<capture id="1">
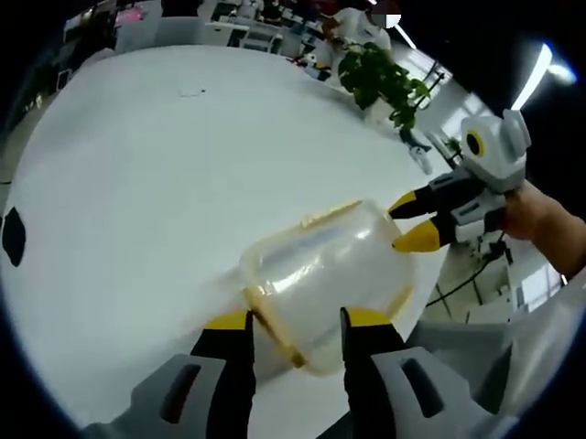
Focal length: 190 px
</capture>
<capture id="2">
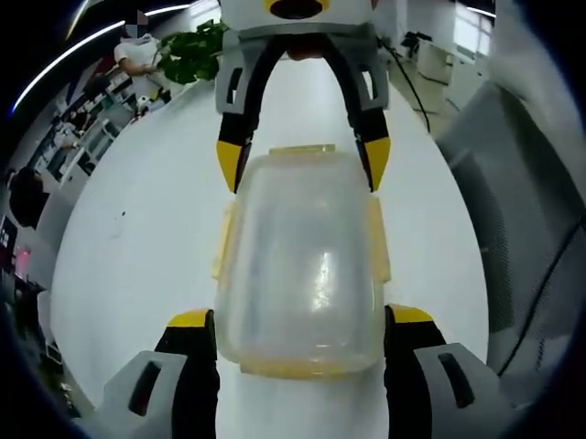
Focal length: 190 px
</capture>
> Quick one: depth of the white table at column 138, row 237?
About 23.9 cm.
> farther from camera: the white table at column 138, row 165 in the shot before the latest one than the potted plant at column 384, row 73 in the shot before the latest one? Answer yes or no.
No.
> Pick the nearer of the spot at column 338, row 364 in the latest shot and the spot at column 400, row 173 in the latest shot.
The spot at column 338, row 364 in the latest shot.
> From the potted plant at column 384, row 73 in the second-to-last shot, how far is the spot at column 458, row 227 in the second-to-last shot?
About 59.8 cm.
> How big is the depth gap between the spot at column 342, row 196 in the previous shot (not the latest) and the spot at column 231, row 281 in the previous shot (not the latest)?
About 14.1 cm.
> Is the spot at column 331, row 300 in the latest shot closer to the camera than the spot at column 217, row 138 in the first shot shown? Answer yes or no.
Yes.
